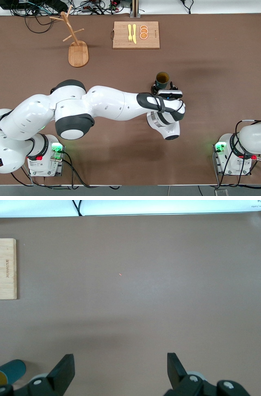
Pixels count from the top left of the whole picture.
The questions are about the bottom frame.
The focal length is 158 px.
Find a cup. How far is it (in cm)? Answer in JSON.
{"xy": [10, 371], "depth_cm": 54.5}
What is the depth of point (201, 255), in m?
0.630
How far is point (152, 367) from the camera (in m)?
0.627
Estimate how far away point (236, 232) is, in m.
0.631
